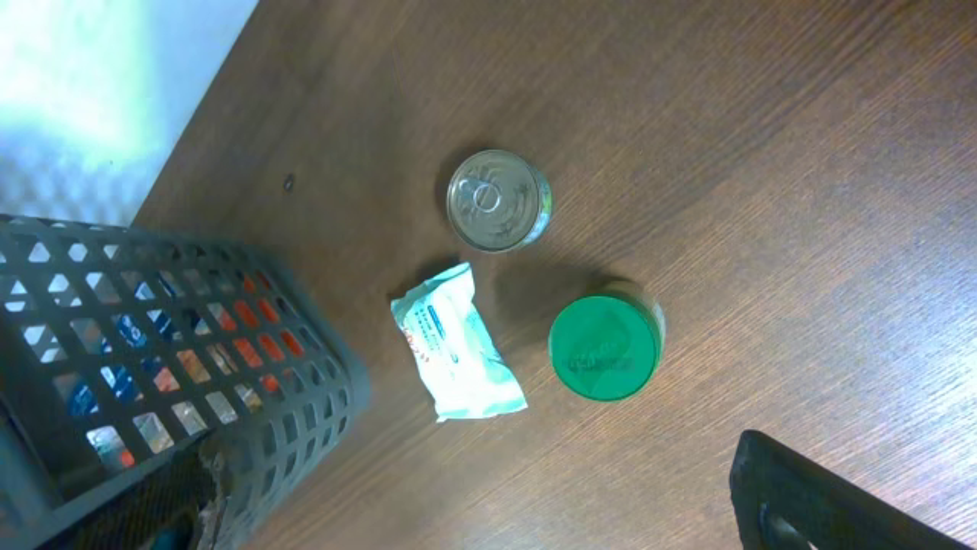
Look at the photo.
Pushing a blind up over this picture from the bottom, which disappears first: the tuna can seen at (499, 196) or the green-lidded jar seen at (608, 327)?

the green-lidded jar

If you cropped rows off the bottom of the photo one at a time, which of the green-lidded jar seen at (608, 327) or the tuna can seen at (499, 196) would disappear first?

the green-lidded jar

